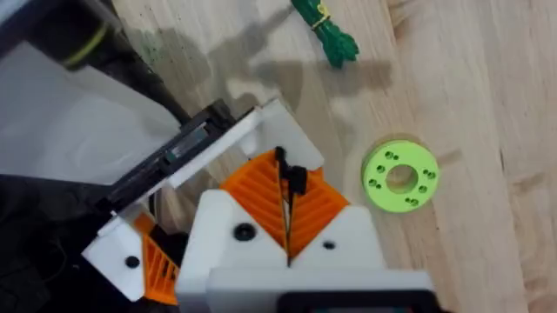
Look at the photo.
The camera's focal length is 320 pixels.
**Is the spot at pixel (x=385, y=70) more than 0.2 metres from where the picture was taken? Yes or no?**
yes

